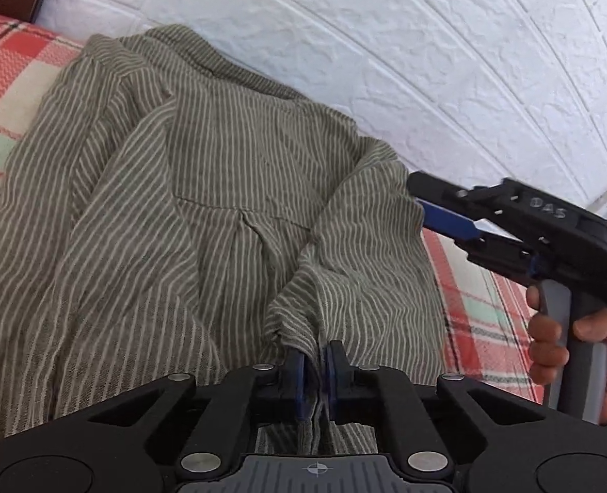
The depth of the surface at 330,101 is 0.367 m.
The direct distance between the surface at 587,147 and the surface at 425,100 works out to 0.297 m.
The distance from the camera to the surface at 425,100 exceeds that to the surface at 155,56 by 0.128 m.
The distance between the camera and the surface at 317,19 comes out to 0.299 m.
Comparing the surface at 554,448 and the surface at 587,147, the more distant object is the surface at 587,147.
